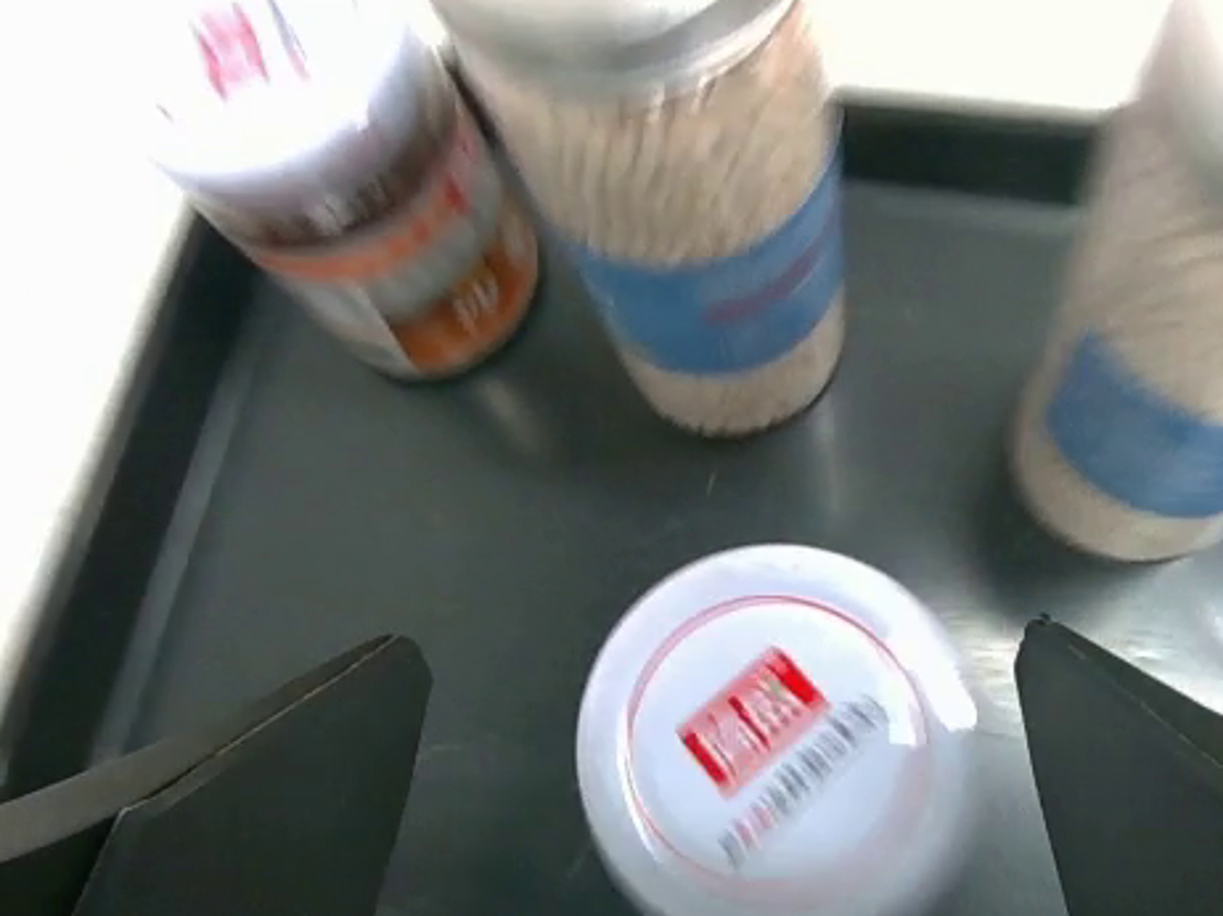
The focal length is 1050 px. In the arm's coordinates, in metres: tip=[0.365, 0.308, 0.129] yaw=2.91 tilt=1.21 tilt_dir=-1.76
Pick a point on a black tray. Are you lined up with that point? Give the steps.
Black tray: at (292, 509)
Going straight down, the gripper lands at: (725, 663)
Error right in the image ~ -0.130 m
Error up in the image ~ 0.064 m
Image right, in the arm's axes = (cos(yaw), sin(yaw)) = (cos(2.91), sin(2.91)) = (-0.973, 0.230)
Image up, in the arm's axes = (-sin(yaw), cos(yaw)) = (-0.230, -0.973)
Move = error right * image right + error up * image up = -0.130 * (-0.973, 0.230) + 0.064 * (-0.230, -0.973) = (0.112, -0.092) m
Target = tip + move = (0.365, 0.308) + (0.112, -0.092) = (0.477, 0.216) m
Distance to move = sqrt(0.112**2 + (-0.092)**2) = 0.145 m
Lined up (within 0.02 m)? 0.145 >= 0.02, so no
